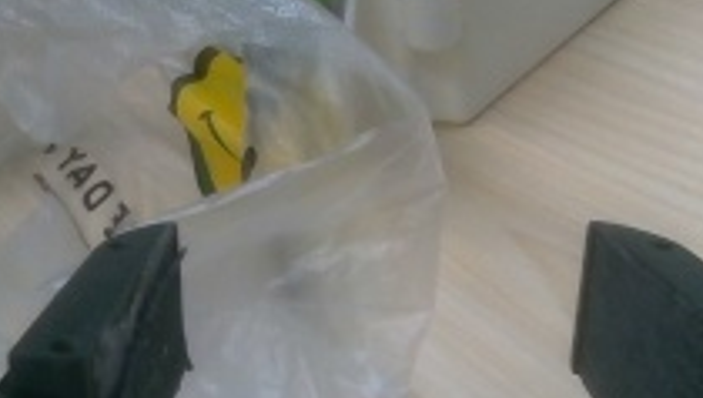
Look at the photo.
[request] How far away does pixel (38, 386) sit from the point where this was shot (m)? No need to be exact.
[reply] Somewhere near 0.06 m.
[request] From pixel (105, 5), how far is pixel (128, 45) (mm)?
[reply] Just about 11 mm.
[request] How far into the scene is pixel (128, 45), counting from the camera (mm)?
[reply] Around 160 mm.
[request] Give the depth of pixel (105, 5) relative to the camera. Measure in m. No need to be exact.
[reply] The depth is 0.16 m.
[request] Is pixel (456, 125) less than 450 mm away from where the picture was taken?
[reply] yep
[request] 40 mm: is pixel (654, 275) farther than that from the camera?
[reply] yep
